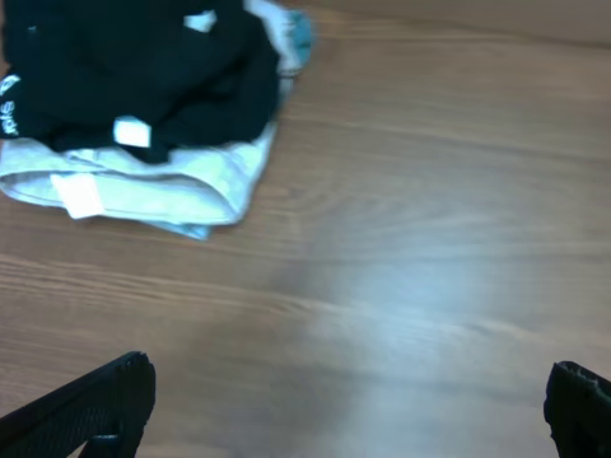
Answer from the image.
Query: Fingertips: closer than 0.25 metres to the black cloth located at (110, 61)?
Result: No.
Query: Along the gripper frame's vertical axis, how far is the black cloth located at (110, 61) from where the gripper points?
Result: Up: 0.047 metres.
